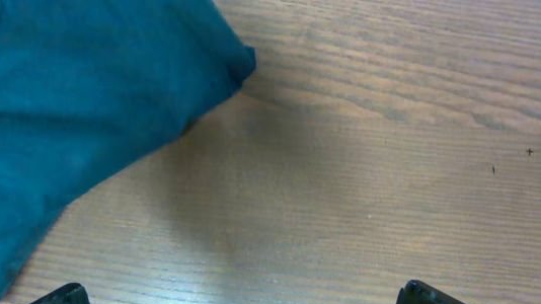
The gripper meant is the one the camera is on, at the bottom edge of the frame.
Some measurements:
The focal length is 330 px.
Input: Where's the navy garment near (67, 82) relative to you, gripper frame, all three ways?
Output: left 10.8 cm, then up 4.0 cm, then forward 13.6 cm
